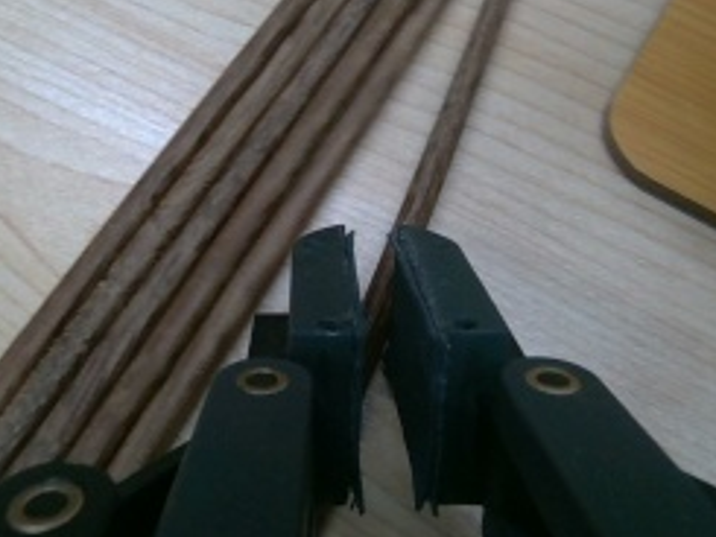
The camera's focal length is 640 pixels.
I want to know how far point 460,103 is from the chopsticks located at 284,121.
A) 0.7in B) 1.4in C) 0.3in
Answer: B)
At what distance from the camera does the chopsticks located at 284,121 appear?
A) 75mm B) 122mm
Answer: B)
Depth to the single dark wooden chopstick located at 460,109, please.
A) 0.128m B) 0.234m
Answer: A)
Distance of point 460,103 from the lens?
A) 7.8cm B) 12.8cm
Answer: B)
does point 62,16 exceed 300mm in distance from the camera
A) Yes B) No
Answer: B)
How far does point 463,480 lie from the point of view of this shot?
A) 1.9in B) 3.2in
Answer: B)
